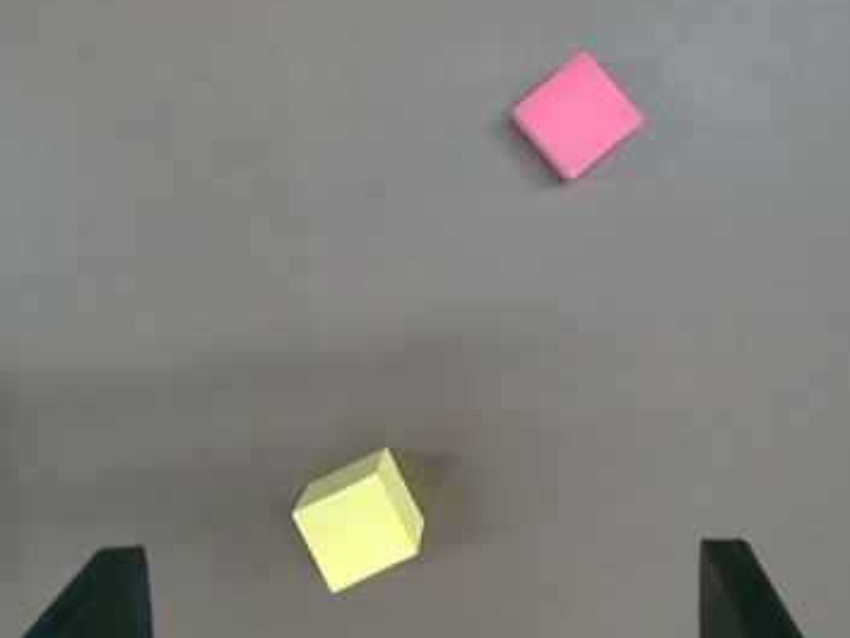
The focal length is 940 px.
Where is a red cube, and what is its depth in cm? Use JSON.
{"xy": [579, 111], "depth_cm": 59.0}
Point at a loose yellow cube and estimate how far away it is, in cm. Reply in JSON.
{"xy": [355, 521], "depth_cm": 60.0}
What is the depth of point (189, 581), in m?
0.666
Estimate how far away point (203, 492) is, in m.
0.663
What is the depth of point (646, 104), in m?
0.645
